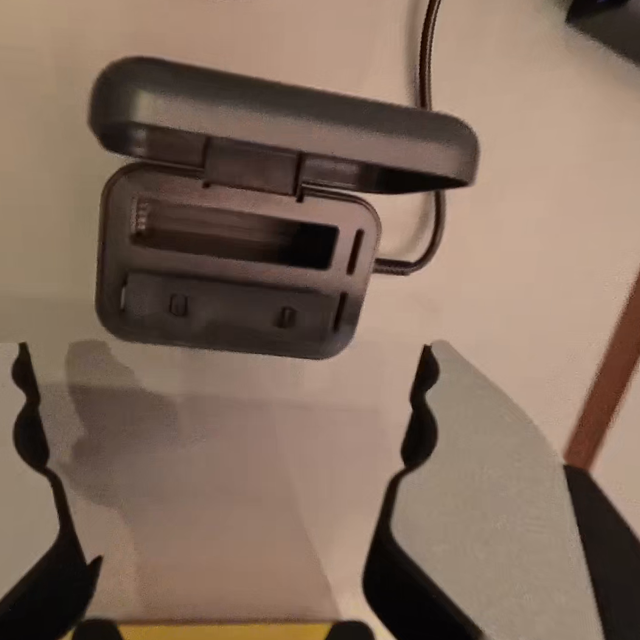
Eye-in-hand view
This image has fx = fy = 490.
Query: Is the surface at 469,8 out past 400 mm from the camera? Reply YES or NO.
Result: NO
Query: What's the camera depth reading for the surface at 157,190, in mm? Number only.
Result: 122
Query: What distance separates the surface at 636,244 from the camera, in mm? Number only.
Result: 234
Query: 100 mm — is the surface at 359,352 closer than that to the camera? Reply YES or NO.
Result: NO
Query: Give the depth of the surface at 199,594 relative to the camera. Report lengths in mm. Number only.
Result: 230
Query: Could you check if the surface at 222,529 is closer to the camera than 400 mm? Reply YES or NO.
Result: YES
